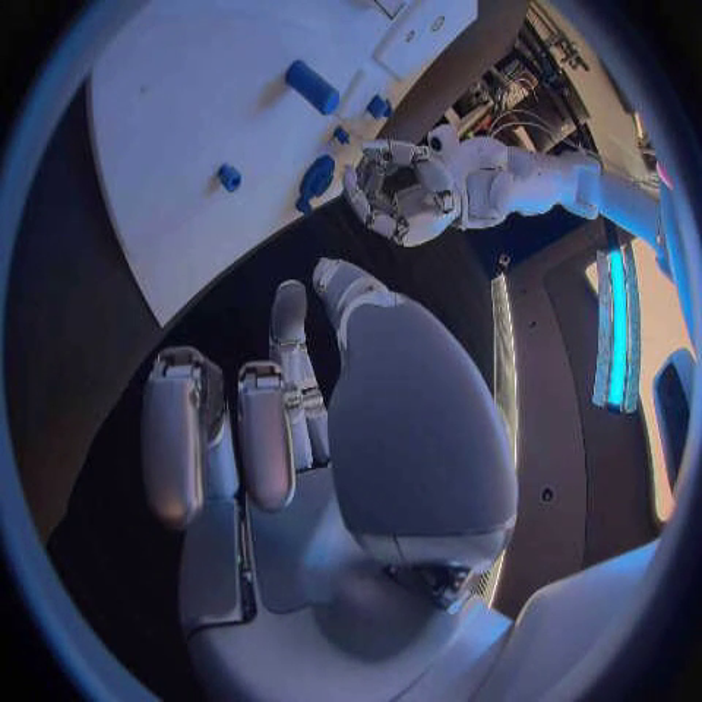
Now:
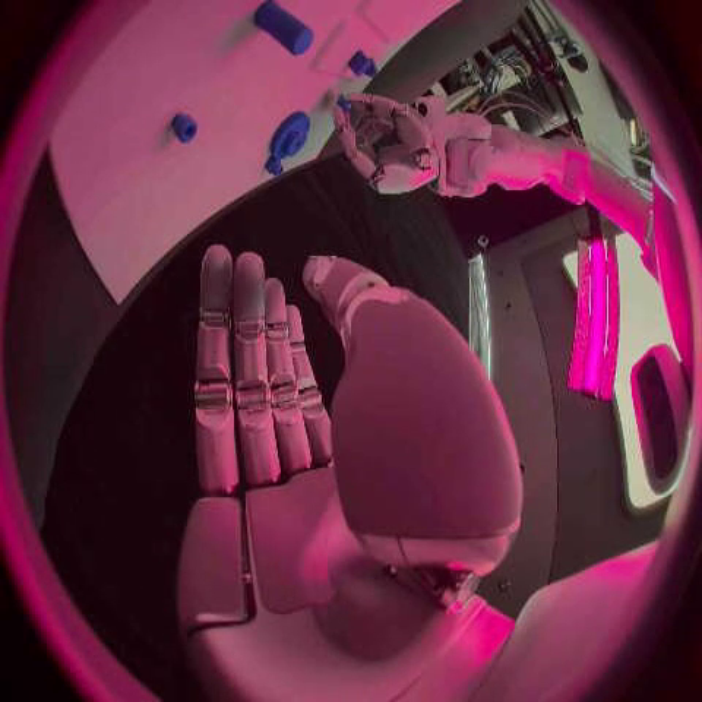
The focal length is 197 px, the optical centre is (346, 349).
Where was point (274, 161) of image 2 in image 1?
[303, 201]
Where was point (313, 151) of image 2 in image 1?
[338, 190]
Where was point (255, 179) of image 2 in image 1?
[287, 217]
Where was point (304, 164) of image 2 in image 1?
[330, 201]
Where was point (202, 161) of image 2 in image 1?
[244, 204]
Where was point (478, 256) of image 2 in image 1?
[501, 276]
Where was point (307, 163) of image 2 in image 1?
[333, 199]
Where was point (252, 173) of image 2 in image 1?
[285, 212]
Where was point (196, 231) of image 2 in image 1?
[236, 264]
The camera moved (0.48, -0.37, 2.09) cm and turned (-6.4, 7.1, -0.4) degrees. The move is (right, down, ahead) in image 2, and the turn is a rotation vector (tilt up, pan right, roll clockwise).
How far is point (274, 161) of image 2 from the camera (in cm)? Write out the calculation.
Same point in image 1: (303, 201)
Lens distortion: too large to triangulate
Depth by eye ≈ 20.3 cm
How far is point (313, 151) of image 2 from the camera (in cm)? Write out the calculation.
Same point in image 1: (338, 190)
Lens distortion: too large to triangulate
Depth by eye ≈ 29.7 cm
